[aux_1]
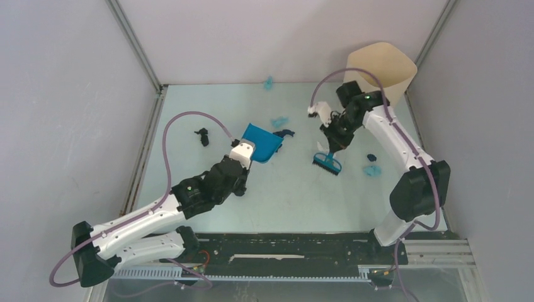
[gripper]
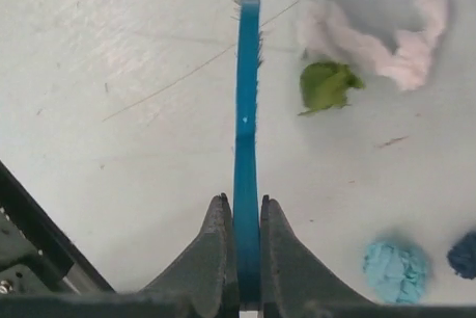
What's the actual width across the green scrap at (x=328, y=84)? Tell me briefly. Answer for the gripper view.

Best guess: 3.8 centimeters.

